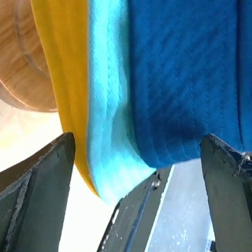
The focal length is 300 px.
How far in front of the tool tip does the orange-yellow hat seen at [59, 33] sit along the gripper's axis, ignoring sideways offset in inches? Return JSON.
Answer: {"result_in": 1.2}
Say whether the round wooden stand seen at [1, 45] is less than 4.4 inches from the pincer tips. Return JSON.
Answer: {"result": false}
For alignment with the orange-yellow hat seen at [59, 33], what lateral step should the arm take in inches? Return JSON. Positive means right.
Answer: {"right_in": -1.4}
